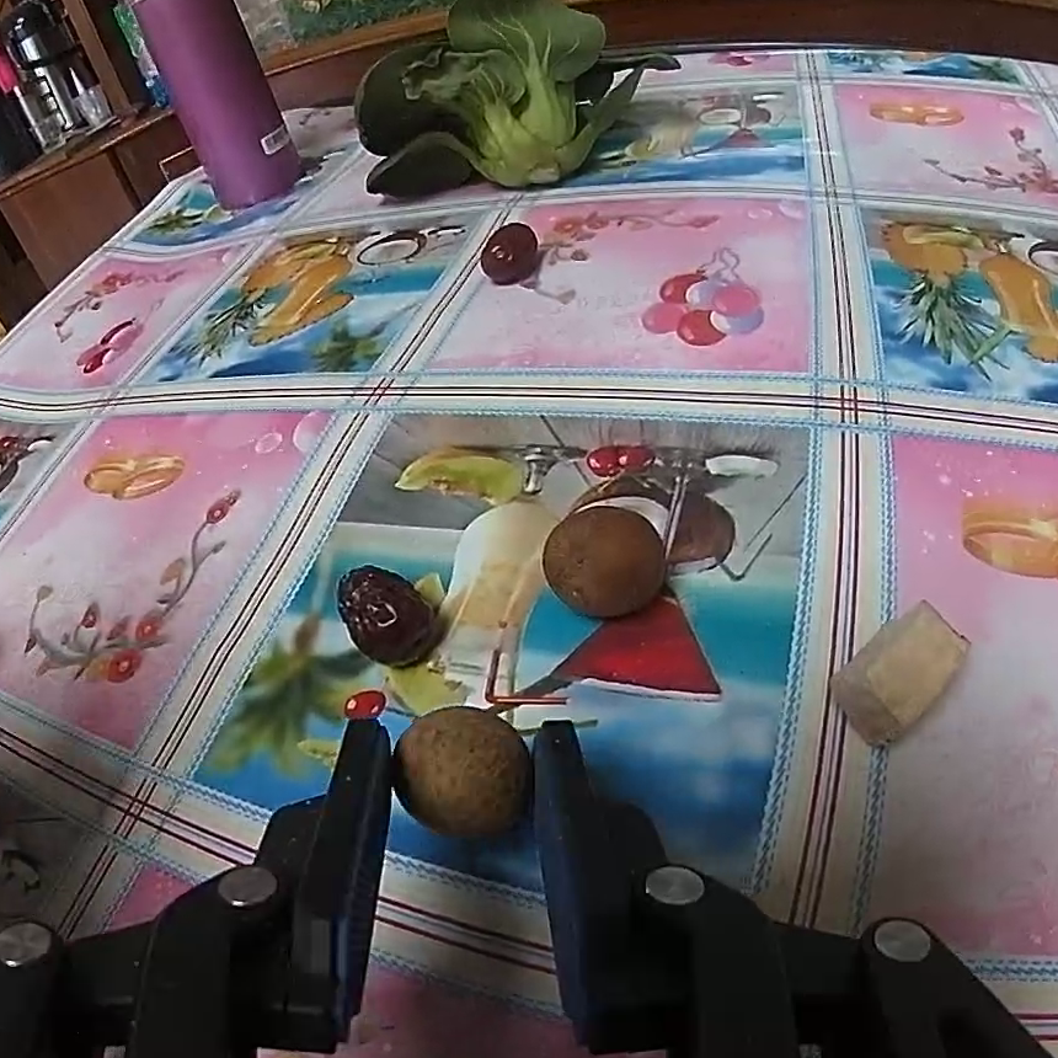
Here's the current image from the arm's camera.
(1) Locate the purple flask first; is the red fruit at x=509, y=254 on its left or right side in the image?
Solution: right
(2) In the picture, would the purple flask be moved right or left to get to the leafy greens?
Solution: right
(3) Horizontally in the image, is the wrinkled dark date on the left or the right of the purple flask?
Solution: right
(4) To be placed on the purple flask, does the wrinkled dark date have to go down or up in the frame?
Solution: up
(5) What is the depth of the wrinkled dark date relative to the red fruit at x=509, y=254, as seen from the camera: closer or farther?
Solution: closer
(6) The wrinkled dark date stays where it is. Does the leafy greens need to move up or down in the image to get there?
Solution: down
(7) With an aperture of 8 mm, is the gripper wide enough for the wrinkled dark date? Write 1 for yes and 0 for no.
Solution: 0
